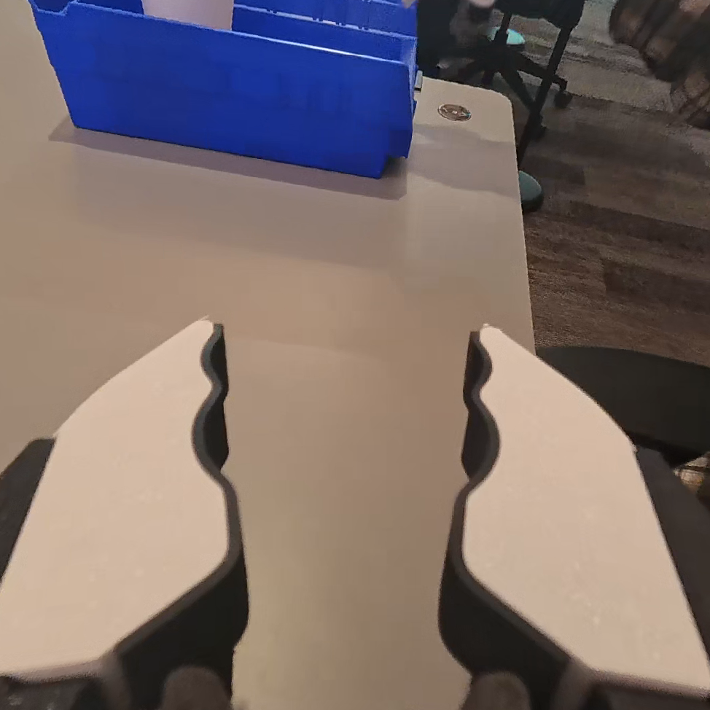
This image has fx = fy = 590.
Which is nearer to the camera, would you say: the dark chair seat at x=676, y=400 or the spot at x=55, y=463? spot at x=55, y=463
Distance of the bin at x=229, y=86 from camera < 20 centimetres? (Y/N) N.
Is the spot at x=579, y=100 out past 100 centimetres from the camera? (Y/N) Y.
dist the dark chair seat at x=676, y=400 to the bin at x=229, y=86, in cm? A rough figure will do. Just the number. 42
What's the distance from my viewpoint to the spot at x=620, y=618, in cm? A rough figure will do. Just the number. 7
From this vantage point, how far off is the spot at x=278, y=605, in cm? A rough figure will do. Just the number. 26
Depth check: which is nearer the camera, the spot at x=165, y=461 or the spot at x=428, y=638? spot at x=165, y=461
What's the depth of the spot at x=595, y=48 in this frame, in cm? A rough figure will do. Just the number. 303
